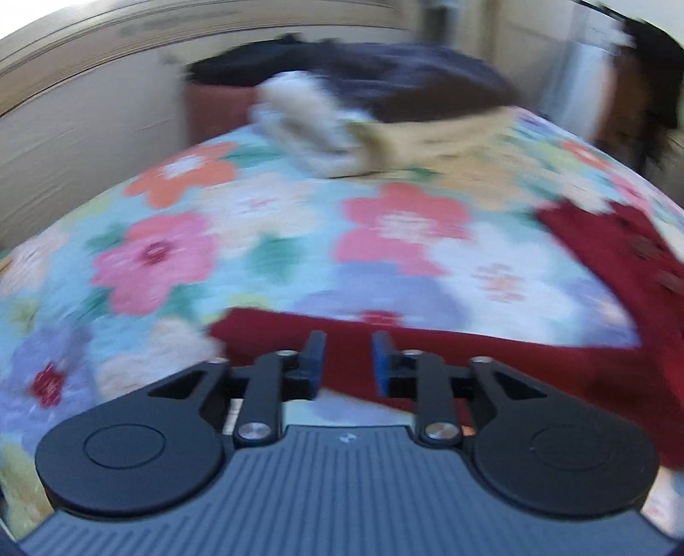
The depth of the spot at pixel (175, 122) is 71.8 centimeters.
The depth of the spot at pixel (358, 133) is 38.5 centimeters.
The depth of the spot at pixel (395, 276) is 31.0 centimeters.
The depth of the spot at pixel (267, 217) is 36.3 centimeters.
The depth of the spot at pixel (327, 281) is 30.1 centimeters.
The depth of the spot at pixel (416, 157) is 45.5 centimeters.
